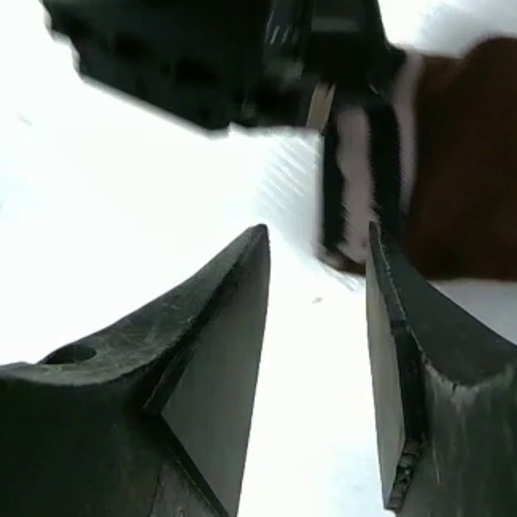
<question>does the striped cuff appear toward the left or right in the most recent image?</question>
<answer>right</answer>
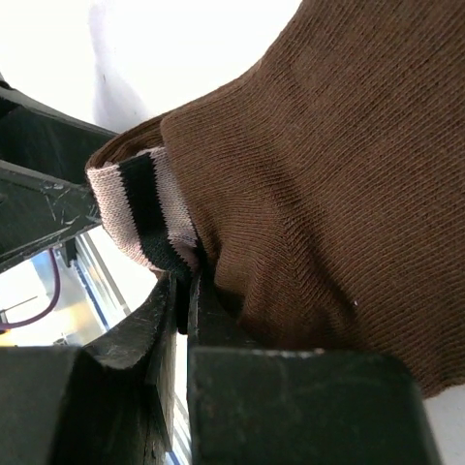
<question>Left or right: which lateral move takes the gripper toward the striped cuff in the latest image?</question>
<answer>left</answer>
